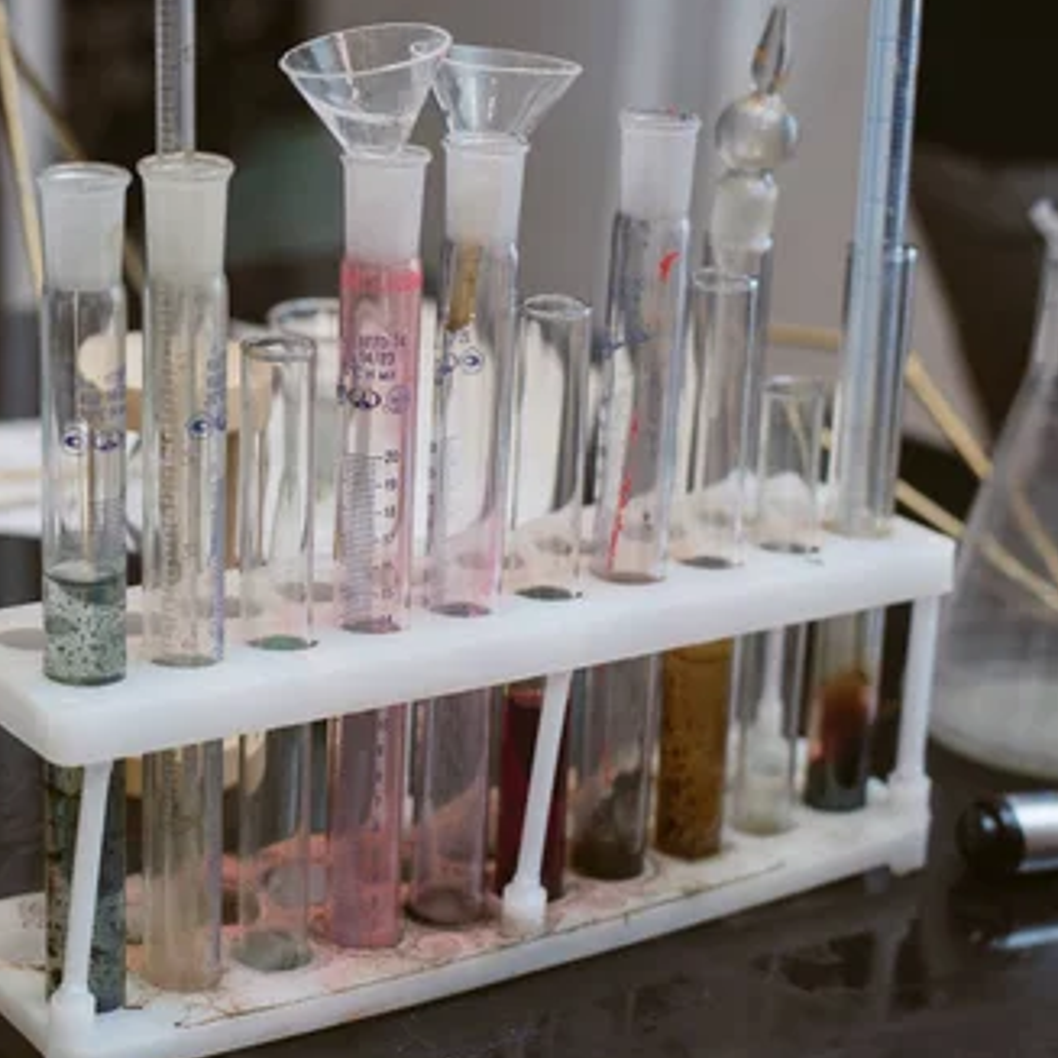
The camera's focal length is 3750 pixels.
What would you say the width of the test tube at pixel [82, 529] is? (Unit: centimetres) 1.7 centimetres.
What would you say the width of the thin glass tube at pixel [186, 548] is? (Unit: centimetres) 1.8 centimetres.
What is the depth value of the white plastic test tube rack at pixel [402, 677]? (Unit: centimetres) 87.0 centimetres.
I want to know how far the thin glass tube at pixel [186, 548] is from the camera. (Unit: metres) 0.859 metres.
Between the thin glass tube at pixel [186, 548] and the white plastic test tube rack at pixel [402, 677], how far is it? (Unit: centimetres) 6.0 centimetres.
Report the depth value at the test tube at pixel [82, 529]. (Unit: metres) 0.850 metres.
